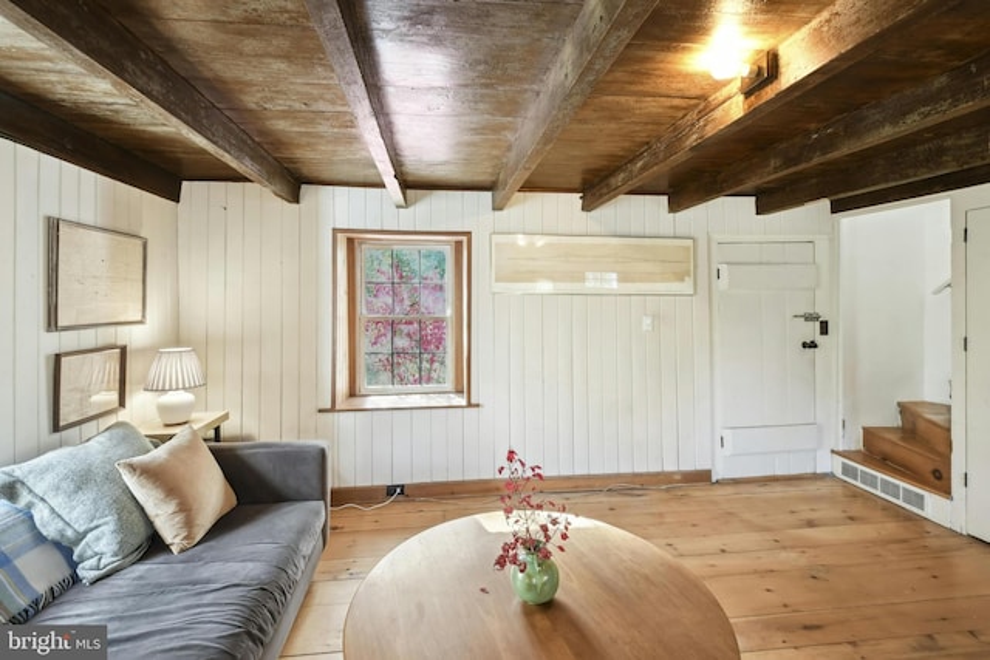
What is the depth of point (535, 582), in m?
1.340
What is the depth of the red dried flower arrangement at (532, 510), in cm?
137.5
